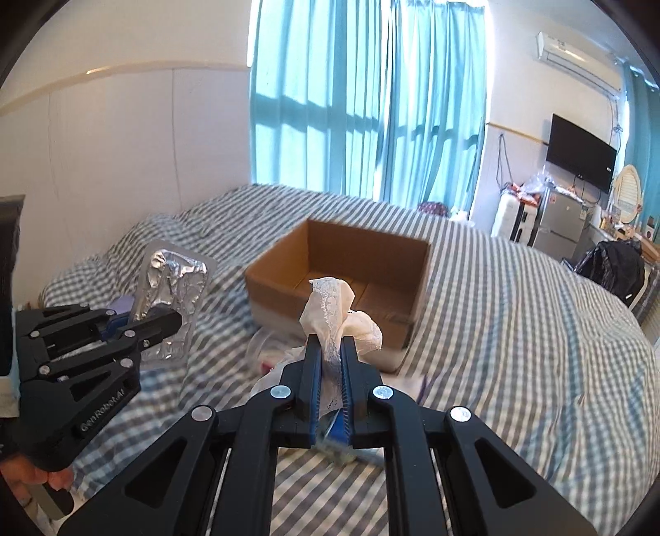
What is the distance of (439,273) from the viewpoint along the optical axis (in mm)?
491

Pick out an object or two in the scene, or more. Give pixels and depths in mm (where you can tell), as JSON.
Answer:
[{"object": "foil blister pack", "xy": [173, 297], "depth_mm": 156}, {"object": "lace cloth", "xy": [334, 313]}]

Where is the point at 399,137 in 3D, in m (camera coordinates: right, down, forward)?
(0.655, -1.300, 2.054)

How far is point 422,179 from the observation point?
7.210ft

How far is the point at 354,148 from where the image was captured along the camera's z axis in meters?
1.680

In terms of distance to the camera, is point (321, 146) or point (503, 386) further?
point (321, 146)

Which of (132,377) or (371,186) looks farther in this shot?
(371,186)

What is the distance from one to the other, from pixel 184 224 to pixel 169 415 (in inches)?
22.25

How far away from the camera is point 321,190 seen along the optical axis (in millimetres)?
1509

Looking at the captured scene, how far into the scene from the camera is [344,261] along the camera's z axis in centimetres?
46.6

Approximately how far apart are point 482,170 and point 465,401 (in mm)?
2176

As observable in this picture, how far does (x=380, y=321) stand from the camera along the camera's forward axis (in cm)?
26.0

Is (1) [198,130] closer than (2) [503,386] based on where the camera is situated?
No

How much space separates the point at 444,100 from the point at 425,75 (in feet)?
0.976

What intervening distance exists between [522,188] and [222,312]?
2.117 meters

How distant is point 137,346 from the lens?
0.112m

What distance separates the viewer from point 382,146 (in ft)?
6.949

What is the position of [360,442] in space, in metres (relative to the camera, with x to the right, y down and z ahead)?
(0.009, 0.048, 0.062)
